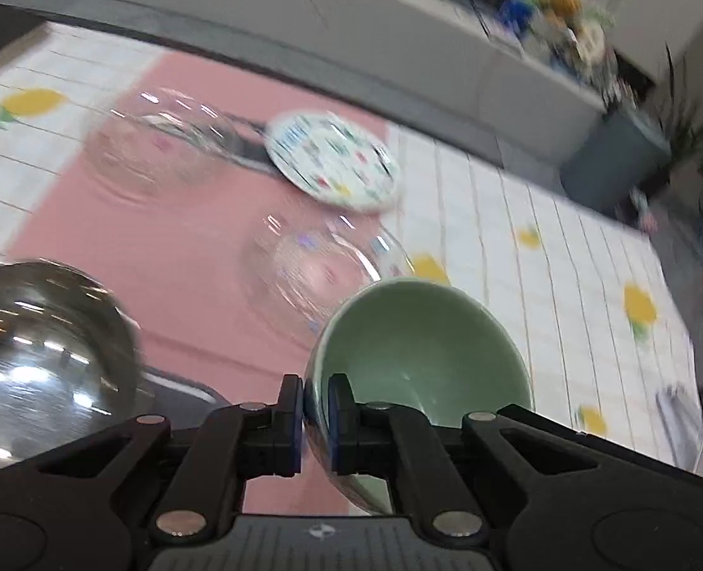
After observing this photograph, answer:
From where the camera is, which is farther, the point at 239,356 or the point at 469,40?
the point at 469,40

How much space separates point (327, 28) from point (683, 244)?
76.38 inches

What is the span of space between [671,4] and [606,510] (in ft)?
6.914

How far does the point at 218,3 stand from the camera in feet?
4.384

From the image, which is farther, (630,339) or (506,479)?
(630,339)

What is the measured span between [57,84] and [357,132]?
0.356m

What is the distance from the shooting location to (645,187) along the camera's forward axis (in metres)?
1.697

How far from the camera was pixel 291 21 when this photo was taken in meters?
1.385

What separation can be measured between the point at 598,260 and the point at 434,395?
1.703 ft

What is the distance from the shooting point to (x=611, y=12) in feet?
4.629

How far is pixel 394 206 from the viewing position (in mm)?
495

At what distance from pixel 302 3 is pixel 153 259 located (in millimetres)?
1337

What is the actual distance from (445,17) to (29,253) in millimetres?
1465

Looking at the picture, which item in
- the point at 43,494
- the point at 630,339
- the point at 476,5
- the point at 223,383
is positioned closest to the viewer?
the point at 43,494

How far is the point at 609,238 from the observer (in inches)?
26.23

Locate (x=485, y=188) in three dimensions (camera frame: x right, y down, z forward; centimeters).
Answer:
(17.6, -12.4, 58.8)

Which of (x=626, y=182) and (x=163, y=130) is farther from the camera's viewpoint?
(x=626, y=182)

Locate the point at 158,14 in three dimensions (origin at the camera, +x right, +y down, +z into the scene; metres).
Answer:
(-0.652, -0.938, 1.330)

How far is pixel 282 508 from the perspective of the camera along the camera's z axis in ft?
0.926

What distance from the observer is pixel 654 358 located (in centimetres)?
54.1

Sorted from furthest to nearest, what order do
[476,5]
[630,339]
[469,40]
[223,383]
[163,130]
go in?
[476,5], [469,40], [630,339], [163,130], [223,383]

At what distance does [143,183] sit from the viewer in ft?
1.267

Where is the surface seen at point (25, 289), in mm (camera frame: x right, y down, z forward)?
(-163, 3, 196)
